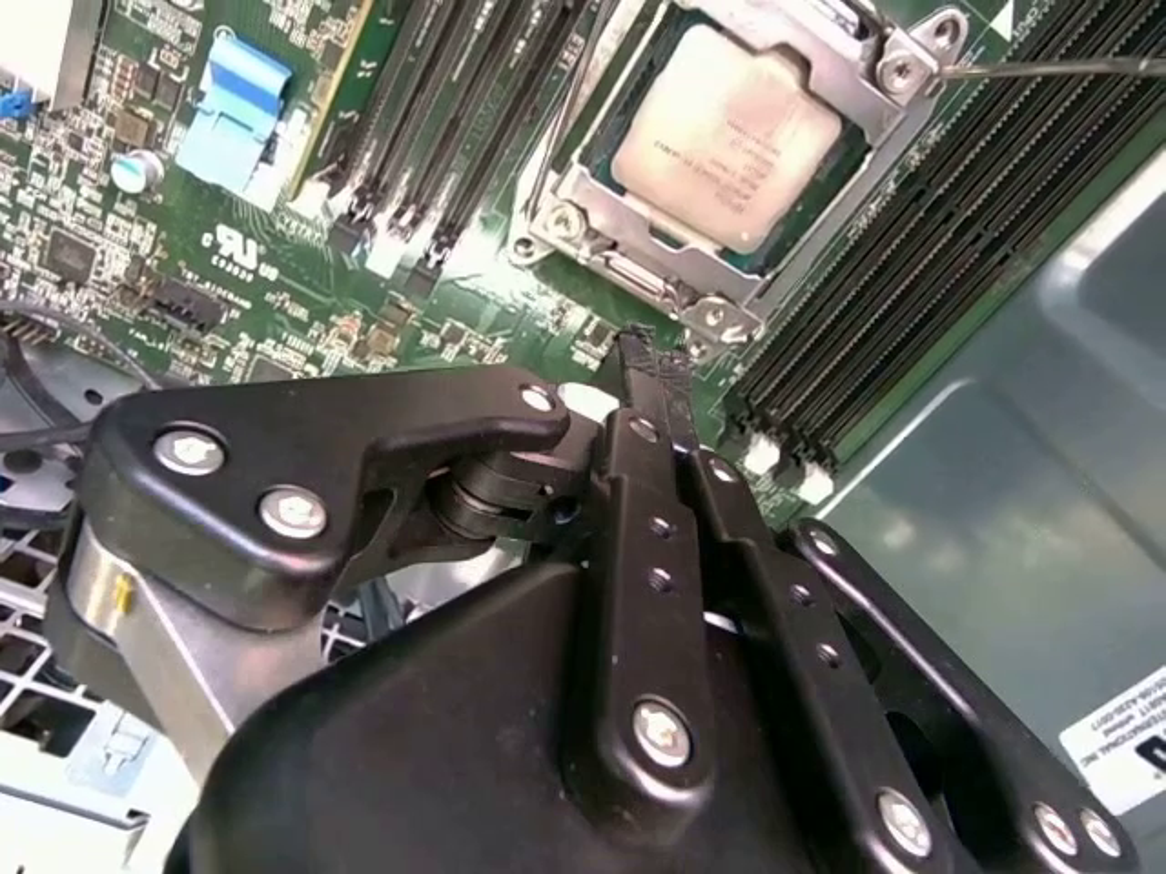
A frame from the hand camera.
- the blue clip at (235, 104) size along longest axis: 32 millimeters
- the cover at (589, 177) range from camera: 173 millimeters
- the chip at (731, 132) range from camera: 166 millimeters
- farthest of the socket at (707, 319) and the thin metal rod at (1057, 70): the socket
